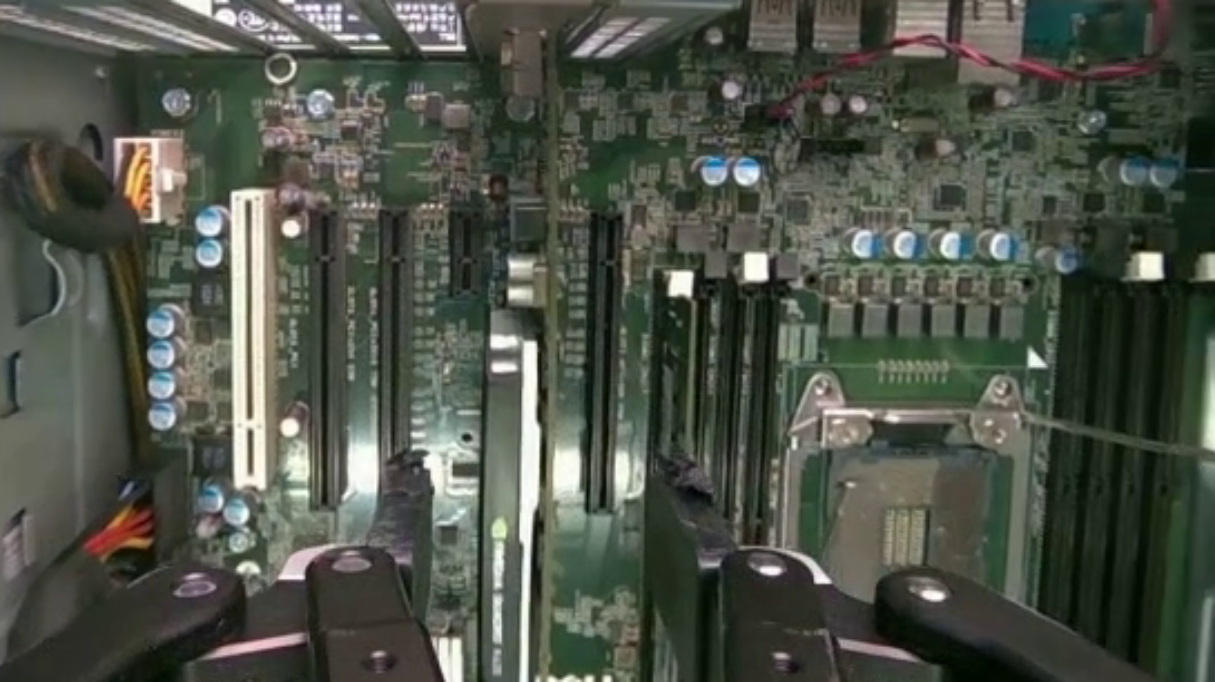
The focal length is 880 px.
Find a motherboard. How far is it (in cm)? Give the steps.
Location: (837, 259)
Edges: (151, 391), (1127, 352)
Size in pixels = sqrt((1127 - 151)^2 + (391 - 352)^2) = 977 px
Real size: about 29.2 cm
Depth = focal length * real size / size in pixels = 880 * 29.2 / 977 = 26.3 cm
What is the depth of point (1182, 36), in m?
0.240
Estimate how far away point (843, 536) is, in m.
0.268
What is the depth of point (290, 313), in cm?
26.1
